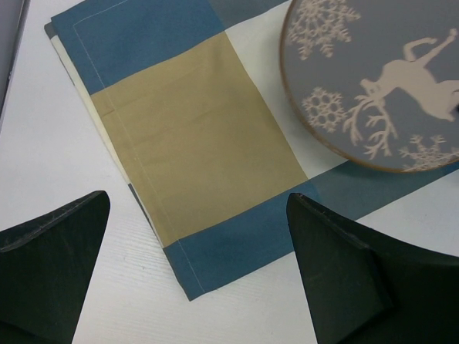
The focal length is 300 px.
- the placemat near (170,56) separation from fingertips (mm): 246
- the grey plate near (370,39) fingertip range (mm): 246
